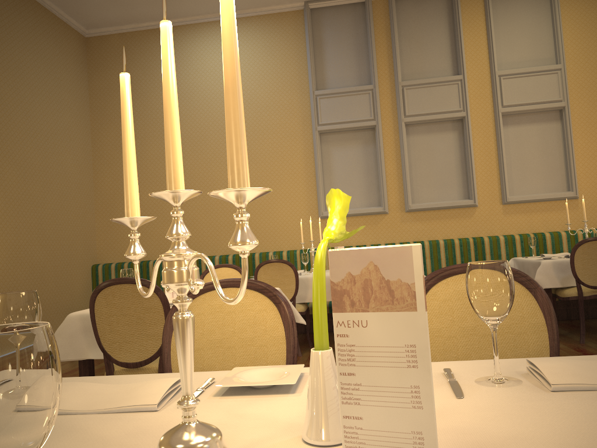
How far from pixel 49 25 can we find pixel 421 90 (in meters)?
5.01

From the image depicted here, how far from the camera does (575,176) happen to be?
669 cm

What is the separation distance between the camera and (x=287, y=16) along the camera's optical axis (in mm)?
7349

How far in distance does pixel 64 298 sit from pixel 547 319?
21.1 feet

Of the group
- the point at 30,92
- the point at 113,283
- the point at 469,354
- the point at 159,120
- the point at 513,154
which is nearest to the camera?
the point at 469,354

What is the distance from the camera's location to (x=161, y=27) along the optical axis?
2.29ft

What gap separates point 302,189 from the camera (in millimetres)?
7222

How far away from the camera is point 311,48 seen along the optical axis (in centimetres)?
722

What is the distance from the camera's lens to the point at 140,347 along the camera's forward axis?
269 cm

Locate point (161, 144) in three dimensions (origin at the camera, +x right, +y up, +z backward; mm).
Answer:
(-1987, 1148, -7512)

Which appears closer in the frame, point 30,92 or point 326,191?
point 30,92

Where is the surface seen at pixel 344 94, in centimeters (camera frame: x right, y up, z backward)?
(64, 179, -713)

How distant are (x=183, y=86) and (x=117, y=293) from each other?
5.43 m

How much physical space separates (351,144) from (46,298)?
4.41 meters

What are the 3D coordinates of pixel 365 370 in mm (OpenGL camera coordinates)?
(80, -176, -621)

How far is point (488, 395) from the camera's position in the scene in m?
0.90

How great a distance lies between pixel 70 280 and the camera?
6854 mm

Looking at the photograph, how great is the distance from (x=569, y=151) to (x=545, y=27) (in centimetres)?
172

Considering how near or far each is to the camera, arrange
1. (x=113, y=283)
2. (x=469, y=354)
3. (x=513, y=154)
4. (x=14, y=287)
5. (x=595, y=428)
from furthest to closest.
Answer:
(x=513, y=154), (x=14, y=287), (x=113, y=283), (x=469, y=354), (x=595, y=428)

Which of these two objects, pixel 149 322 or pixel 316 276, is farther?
pixel 149 322

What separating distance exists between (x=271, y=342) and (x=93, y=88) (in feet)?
23.5

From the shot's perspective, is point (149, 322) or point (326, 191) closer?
point (149, 322)

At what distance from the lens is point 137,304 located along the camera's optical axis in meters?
2.67
